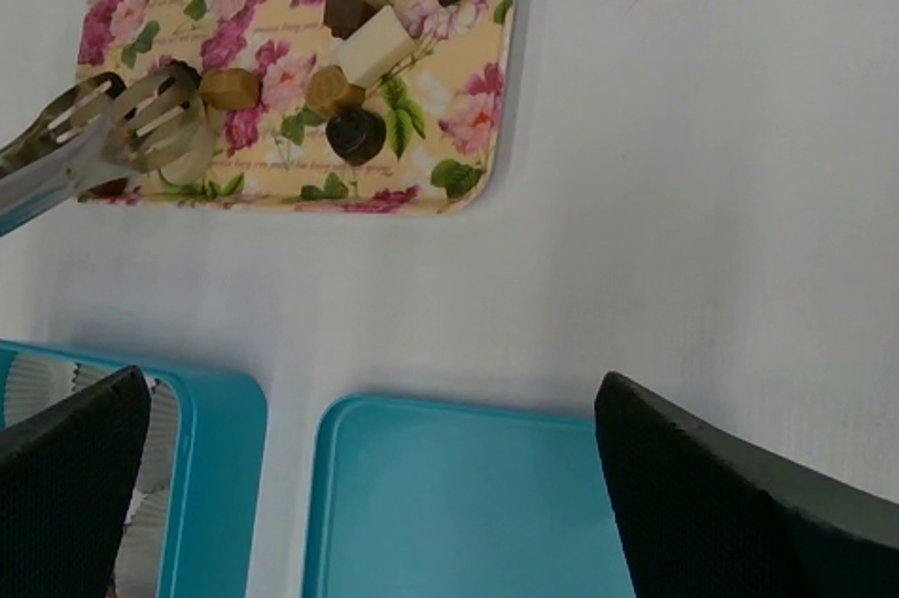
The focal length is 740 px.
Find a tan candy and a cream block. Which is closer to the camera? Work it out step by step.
Tan candy: at (231, 91), depth ≈ 39.4 cm
Cream block: at (383, 44), depth ≈ 34.7 cm
Compare the depths: 34.7 < 39.4
Closer: cream block
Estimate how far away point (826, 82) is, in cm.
26.9
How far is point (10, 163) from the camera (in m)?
0.335
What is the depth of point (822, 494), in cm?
8.7
